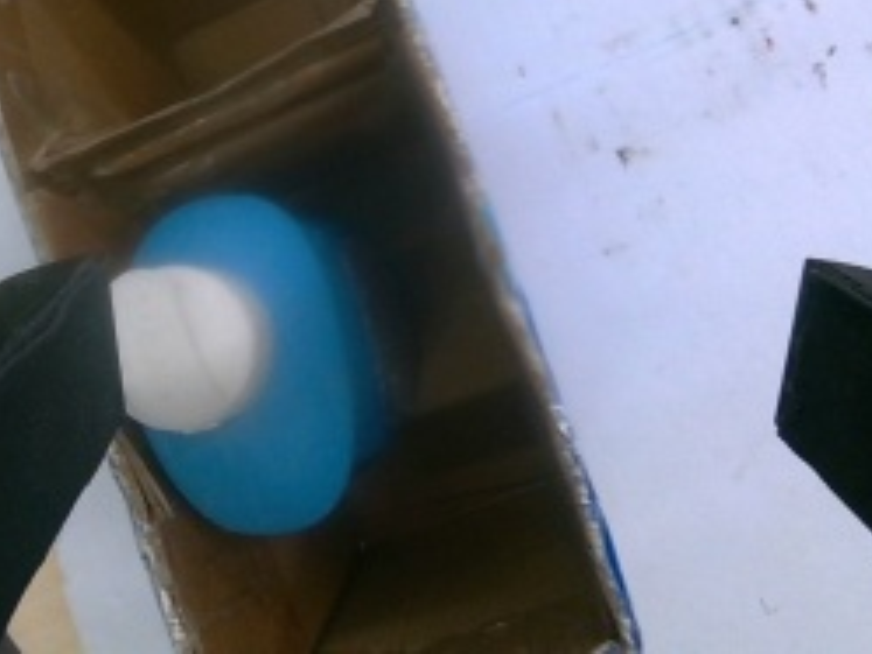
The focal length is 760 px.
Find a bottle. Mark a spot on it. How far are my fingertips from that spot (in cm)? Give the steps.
Where the fingertips would meet: at (437, 285), depth ≈ 11.4 cm
Bottle: at (253, 396), depth ≈ 16.0 cm
Ahead = object depth - fingertip depth = 16.0 - 11.4 = 4.6 cm
Right of the fingertips ≈ -3.4 cm
Down from the fingertips ≈ 2.7 cm
Straight-line distance = √(ahead² + right² + down²) = √(4.6² + (-3.4)² + 2.7²) = 6.3 cm
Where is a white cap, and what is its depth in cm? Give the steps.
Pixel: (187, 316)
Edges: (190, 267), (190, 431)
Size in pixels = 431 - 267 = 164 px
Actual size ≈ 3.2 cm
Distance = focal length · actual size / size in pixels = 760 · 3.2 / 164 = 14.8 cm
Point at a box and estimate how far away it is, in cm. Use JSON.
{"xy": [187, 33], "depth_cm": 34.9}
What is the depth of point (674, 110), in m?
0.329
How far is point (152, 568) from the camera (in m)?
0.177
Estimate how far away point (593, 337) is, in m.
0.326
